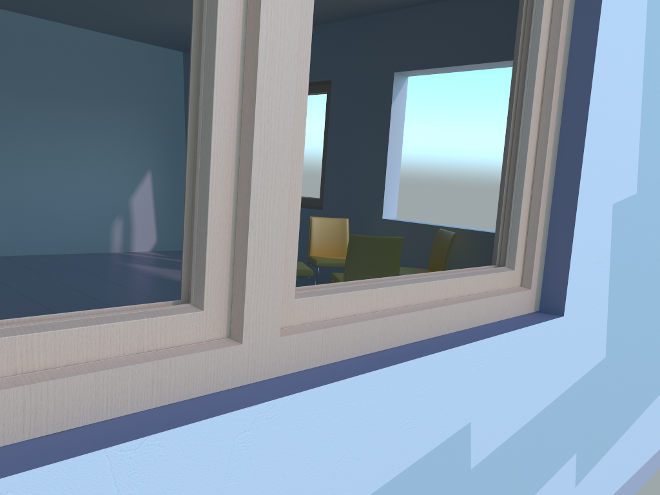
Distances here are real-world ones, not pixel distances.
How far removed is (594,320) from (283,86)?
1.24 metres

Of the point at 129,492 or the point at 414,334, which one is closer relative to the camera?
the point at 129,492

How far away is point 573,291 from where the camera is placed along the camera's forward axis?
1493 millimetres

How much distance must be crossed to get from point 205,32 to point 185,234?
0.90ft

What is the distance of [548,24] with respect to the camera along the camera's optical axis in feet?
4.58

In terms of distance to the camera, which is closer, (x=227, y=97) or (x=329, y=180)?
(x=227, y=97)

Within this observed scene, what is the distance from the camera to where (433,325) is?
3.81 ft

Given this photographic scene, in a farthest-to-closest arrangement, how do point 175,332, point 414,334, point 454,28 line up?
point 454,28 > point 414,334 > point 175,332

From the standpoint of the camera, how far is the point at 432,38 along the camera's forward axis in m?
4.64

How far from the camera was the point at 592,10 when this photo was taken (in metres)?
1.40

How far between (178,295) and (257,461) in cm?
404

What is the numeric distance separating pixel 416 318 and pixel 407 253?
381cm

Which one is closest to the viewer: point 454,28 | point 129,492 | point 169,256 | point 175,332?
point 129,492

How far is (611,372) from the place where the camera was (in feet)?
5.92

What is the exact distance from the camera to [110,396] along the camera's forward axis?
68cm

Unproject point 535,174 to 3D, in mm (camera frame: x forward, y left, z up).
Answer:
(1439, -518, 183)

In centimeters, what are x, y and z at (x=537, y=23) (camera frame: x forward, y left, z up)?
(137, -50, 54)

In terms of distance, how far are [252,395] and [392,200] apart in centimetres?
445

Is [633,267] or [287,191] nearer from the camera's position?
[287,191]

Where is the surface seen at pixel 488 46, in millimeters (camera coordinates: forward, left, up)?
(4294, -1194, 1513)

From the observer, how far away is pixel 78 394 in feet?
2.15

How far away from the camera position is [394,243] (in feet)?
11.7

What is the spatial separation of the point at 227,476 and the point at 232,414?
0.08 m
